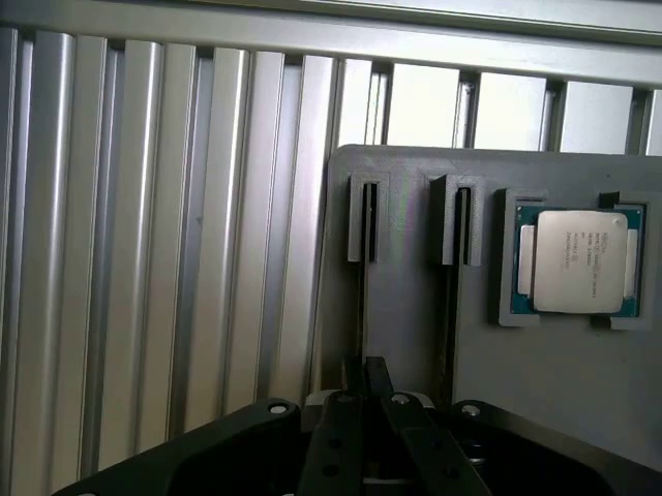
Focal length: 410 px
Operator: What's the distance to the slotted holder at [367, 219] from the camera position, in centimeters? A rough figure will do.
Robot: About 16 cm
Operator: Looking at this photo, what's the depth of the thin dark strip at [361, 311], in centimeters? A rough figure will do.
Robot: About 17 cm
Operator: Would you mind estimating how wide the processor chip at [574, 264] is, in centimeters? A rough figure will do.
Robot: About 4 cm
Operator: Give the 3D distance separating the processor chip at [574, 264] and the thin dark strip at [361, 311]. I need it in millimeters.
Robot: About 91 mm
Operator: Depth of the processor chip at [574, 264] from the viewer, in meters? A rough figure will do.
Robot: About 0.17 m
